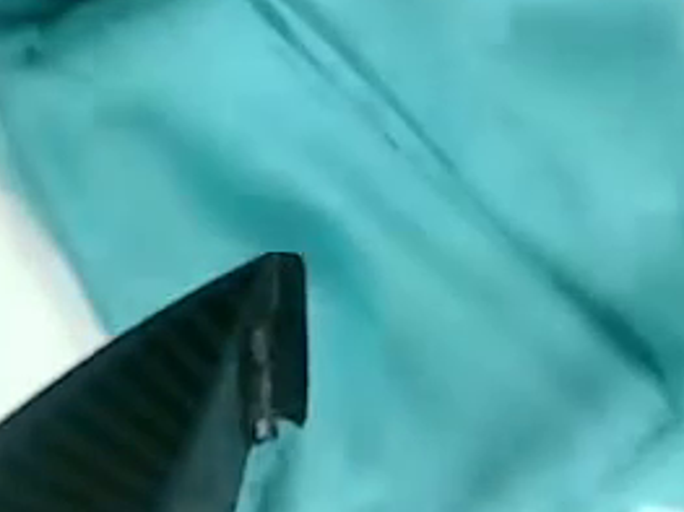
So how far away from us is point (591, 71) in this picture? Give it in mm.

218 millimeters

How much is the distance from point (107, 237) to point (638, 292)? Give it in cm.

10.2 centimeters

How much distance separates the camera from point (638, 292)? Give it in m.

0.233 meters

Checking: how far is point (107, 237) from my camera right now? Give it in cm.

21.7 centimeters

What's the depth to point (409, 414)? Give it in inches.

9.2 inches

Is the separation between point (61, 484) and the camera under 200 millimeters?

yes

